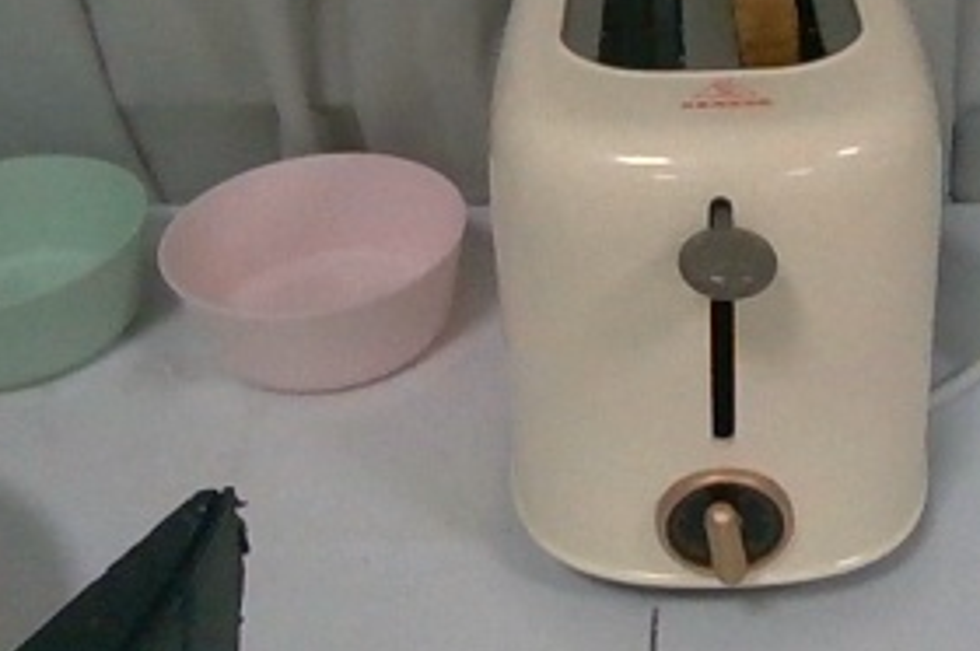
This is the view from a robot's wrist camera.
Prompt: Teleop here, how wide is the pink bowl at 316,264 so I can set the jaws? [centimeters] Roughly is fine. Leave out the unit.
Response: 11

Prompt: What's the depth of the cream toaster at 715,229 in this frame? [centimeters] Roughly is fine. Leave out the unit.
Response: 36

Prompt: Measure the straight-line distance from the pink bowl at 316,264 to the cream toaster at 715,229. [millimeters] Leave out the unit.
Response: 288

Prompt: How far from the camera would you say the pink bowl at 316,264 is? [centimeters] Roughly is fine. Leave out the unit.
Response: 60

